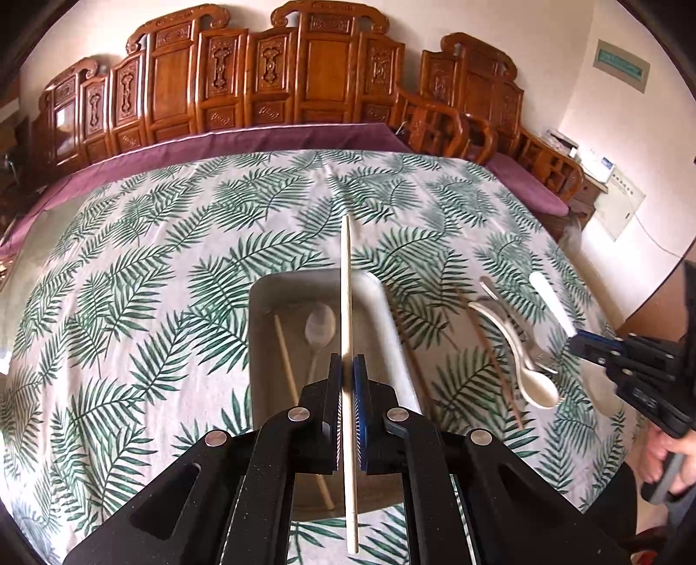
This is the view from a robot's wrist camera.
Q1. What's the camera's distance to point column 286, row 145? Answer in a sentence.
A1. The estimated depth of point column 286, row 145 from the camera is 80.0 centimetres.

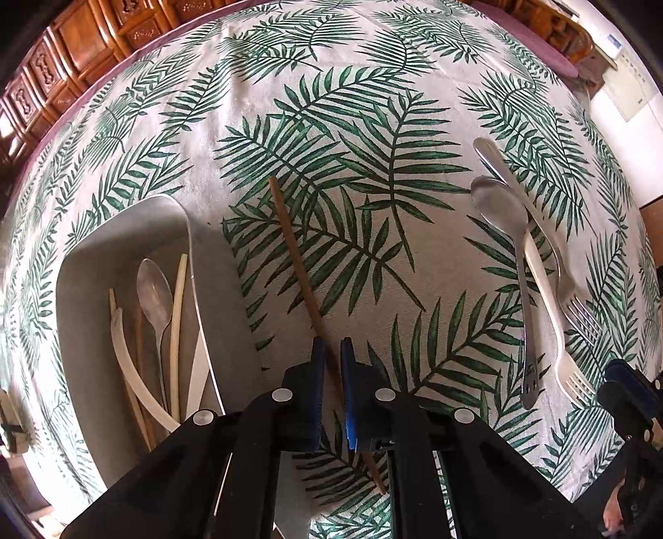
Q2. What's the camera's distance to point column 335, row 65? Answer in a sentence.
A2. The estimated depth of point column 335, row 65 from the camera is 16.7 centimetres.

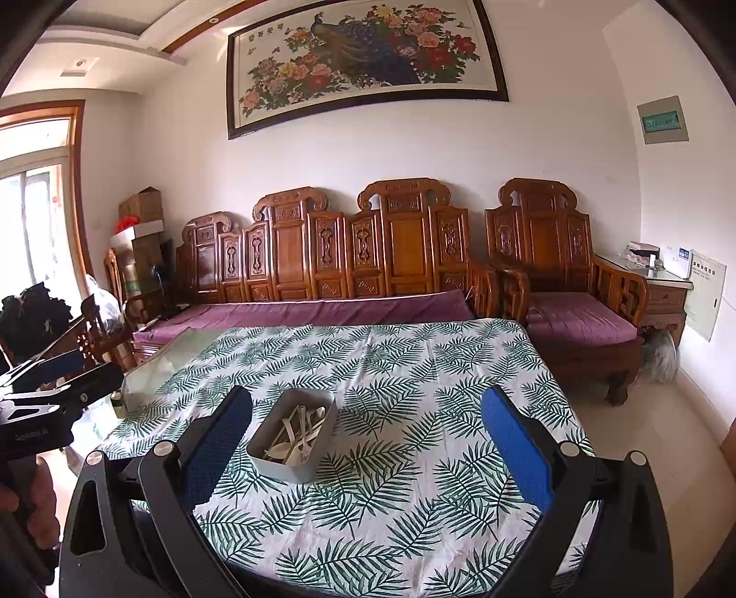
Q3. What's the camera's distance to point column 324, row 90? Answer in a sentence.
A3. The estimated depth of point column 324, row 90 from the camera is 132.2 centimetres.

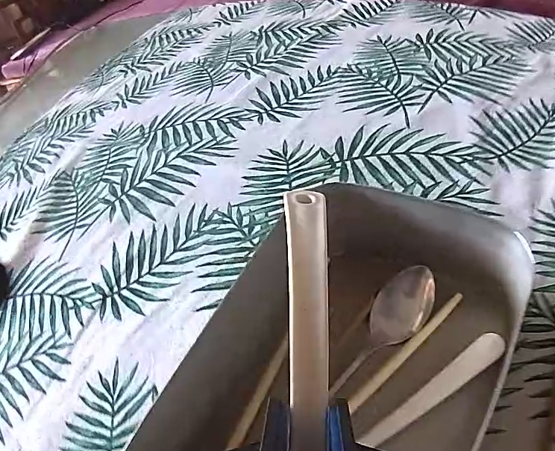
Q4. What's the camera's distance to point column 294, row 41? Answer in a sentence.
A4. The estimated depth of point column 294, row 41 from the camera is 50.9 centimetres.

